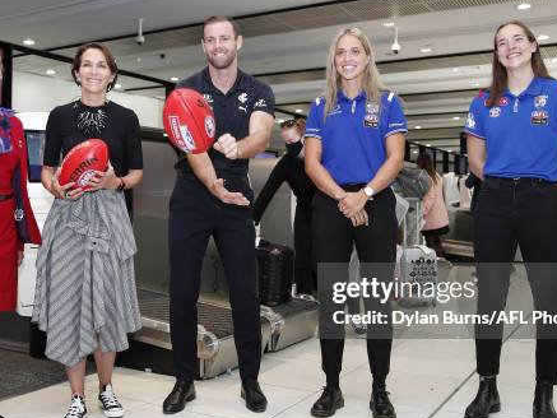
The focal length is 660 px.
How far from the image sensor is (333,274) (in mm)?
2807

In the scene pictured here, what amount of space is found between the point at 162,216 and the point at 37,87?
10881mm

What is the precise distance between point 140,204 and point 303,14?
6.25m

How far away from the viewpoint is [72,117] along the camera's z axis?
8.80ft

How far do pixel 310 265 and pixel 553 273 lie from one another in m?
2.62

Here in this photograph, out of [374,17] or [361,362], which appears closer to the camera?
[361,362]

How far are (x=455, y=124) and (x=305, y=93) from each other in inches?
302

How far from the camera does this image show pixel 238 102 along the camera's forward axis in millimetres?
2841

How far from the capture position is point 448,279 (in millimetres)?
7854

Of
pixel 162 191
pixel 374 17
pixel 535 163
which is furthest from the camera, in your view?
pixel 374 17

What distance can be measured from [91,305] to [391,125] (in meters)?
1.46

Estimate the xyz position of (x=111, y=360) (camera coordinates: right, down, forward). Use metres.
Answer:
(-0.72, 0.66, 2.84)

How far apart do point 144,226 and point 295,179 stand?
1127 millimetres

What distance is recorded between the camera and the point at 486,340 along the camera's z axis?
9.24ft

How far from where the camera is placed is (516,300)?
6.19 metres

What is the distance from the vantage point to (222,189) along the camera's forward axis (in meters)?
2.71

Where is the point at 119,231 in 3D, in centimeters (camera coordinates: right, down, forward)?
(-67, 9, 274)

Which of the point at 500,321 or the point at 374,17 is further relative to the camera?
the point at 374,17

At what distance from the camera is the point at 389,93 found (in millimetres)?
2834

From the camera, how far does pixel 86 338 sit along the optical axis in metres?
2.67

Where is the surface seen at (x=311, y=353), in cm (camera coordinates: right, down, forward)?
(20, 88, 405)

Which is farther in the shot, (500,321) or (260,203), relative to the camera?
(260,203)

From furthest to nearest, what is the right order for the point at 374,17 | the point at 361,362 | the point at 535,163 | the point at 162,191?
the point at 374,17 → the point at 162,191 → the point at 361,362 → the point at 535,163
